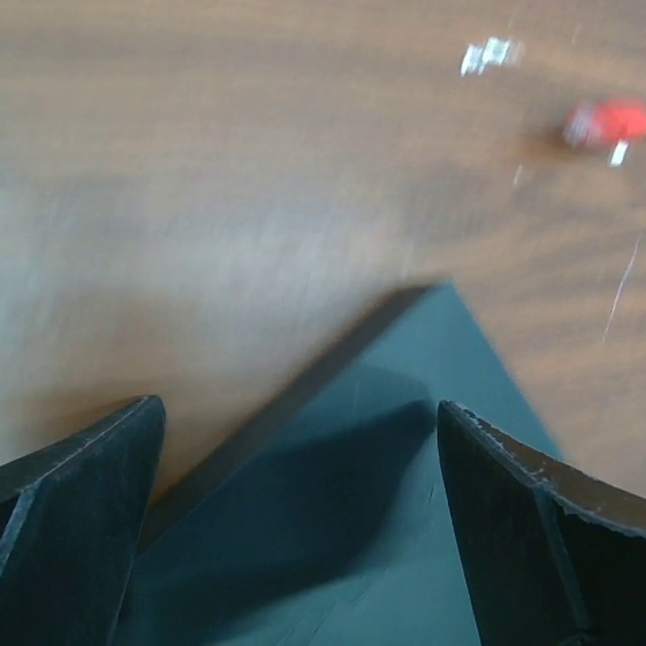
| the red plug seen at column 617, row 125 left or right of hand | Right |
| the red plug seen at column 617, row 125 forward separation from the gripper tips along the approach axis | 3.8 inches |
